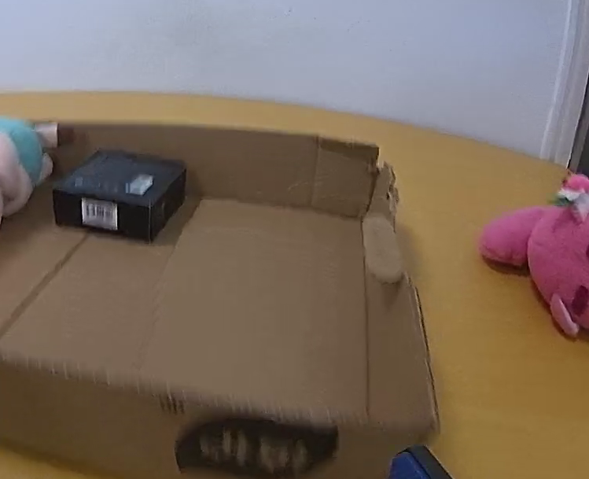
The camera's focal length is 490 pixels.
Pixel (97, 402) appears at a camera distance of 18.1 cm.
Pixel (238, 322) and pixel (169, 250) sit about 10.8 cm from each other.
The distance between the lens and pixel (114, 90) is 95.1 cm.
